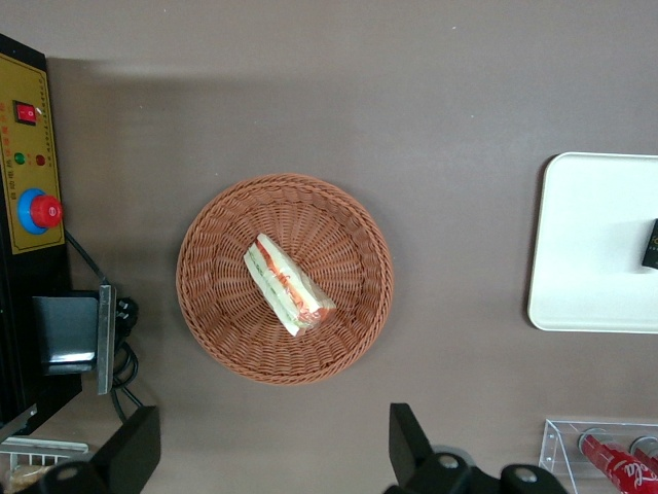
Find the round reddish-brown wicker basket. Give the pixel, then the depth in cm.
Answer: (x=222, y=298), 58.2 centimetres
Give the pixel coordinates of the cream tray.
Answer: (x=592, y=246)
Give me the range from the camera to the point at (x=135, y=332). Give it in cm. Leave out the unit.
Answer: 60.5
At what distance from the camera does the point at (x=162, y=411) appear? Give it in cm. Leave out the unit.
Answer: 62.6
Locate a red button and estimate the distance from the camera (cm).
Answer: (x=48, y=211), 51.1 centimetres
